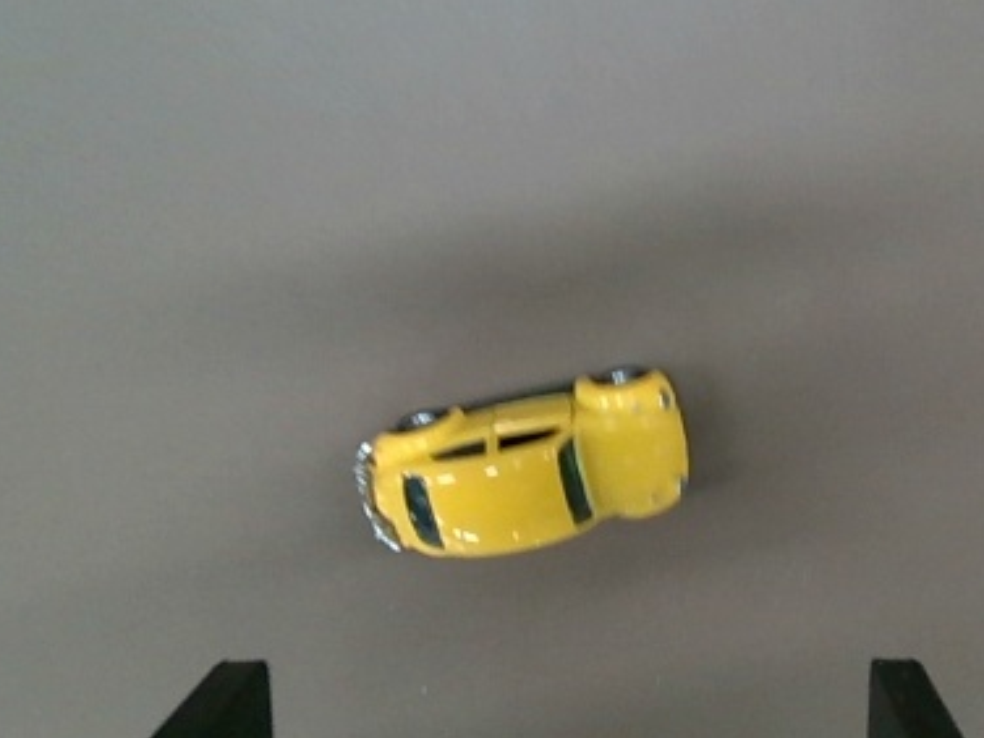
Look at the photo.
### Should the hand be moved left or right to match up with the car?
left

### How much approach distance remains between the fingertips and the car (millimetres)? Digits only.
153

